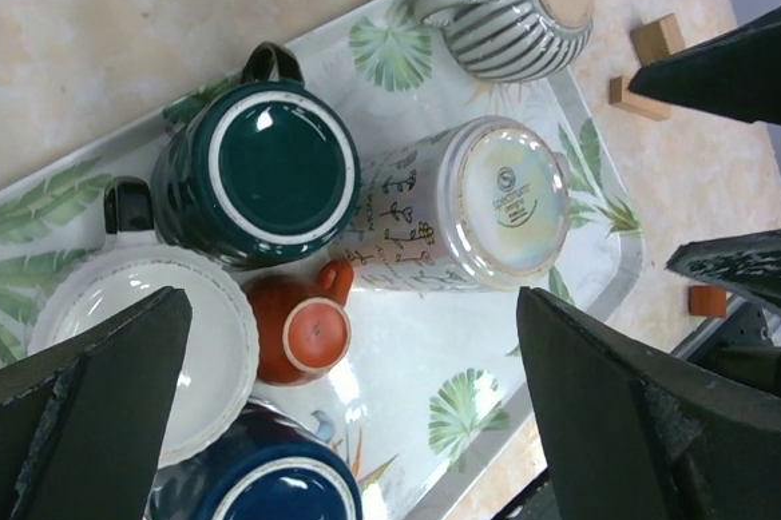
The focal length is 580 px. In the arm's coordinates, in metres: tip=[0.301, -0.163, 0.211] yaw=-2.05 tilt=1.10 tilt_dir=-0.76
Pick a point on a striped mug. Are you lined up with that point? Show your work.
Striped mug: at (508, 8)
Where the gripper would land if it went straight down: (236, 308)
Gap right in the image ≈ 0.180 m
Gap up in the image ≈ 0.194 m
Image right, in the arm's axes = (cos(yaw), sin(yaw)) = (cos(-2.05), sin(-2.05)) = (-0.461, -0.887)
Image up, in the arm's axes = (-sin(yaw), cos(yaw)) = (0.887, -0.461)
Move = gap right · image right + gap up · image up = 0.180 · (-0.461, -0.887) + 0.194 · (0.887, -0.461) = (0.089, -0.249) m
Target = tip + move = (0.301, -0.163) + (0.089, -0.249) = (0.390, -0.412) m
Distance to move = √(0.089² + (-0.249)²) = 0.264 m
Lined up (within 0.02 m)? 0.264 ≥ 0.02, so no
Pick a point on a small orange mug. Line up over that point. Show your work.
Small orange mug: at (300, 308)
Where the gripper would land if it went straight down: (236, 308)
Gap right in the image ≈ 0.045 m
Gap up in the image ≈ 0.002 m
Image right, in the arm's axes = (cos(yaw), sin(yaw)) = (cos(-2.05), sin(-2.05)) = (-0.461, -0.887)
Image up, in the arm's axes = (-sin(yaw), cos(yaw)) = (0.887, -0.461)
Move = gap right · image right + gap up · image up = 0.045 · (-0.461, -0.887) + 0.002 · (0.887, -0.461) = (-0.019, -0.041) m
Target = tip + move = (0.301, -0.163) + (-0.019, -0.041) = (0.282, -0.204) m
Distance to move = √((-0.019)² + (-0.041)²) = 0.045 m
Lined up to begin with (within 0.02 m)? 0.045 ≥ 0.02, so no
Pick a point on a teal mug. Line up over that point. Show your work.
Teal mug: at (256, 171)
Where the gripper would land if it went straight down: (236, 308)
Gap right in the image ≈ 0.008 m
Gap up in the image ≈ 0.060 m
Image right, in the arm's axes = (cos(yaw), sin(yaw)) = (cos(-2.05), sin(-2.05)) = (-0.461, -0.887)
Image up, in the arm's axes = (-sin(yaw), cos(yaw)) = (0.887, -0.461)
Move = gap right · image right + gap up · image up = 0.008 · (-0.461, -0.887) + 0.060 · (0.887, -0.461) = (0.050, -0.035) m
Target = tip + move = (0.301, -0.163) + (0.050, -0.035) = (0.351, -0.198) m
Distance to move = √(0.050² + (-0.035)²) = 0.061 m
Lined up to begin with (within 0.02 m)? 0.061 ≥ 0.02, so no
